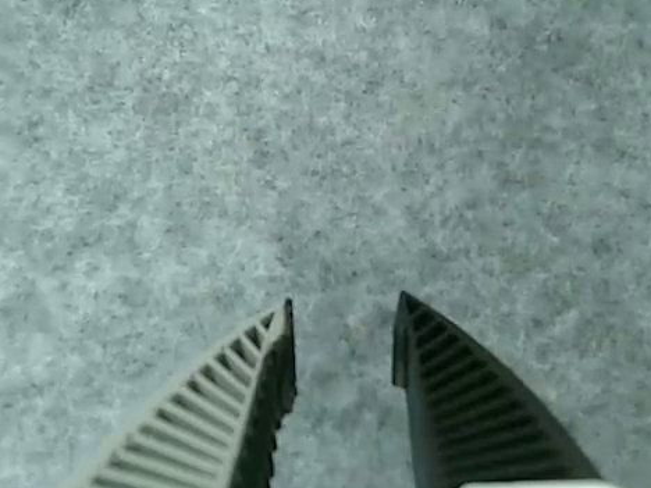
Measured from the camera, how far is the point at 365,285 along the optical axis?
0.136 metres

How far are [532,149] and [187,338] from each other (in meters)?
0.086

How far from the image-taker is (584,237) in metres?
0.142

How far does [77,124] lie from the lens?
0.138 metres

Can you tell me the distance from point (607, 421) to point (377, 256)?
6.4cm

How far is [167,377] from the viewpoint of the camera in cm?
13.3

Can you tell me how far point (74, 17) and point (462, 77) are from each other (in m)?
0.087

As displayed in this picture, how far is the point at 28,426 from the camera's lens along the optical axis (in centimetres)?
13.2

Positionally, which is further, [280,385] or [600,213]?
[600,213]

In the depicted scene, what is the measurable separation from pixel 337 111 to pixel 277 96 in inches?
0.54

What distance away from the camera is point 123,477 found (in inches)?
3.31

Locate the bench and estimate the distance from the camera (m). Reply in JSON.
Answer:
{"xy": [367, 68], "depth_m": 0.141}

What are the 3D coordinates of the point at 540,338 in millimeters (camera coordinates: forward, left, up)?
(140, -48, -21)

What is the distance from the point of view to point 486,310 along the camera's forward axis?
13.9 cm

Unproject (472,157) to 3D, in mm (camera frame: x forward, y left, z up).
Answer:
(140, -33, 19)

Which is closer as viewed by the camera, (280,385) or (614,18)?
(280,385)

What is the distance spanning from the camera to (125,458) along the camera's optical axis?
8.7 cm
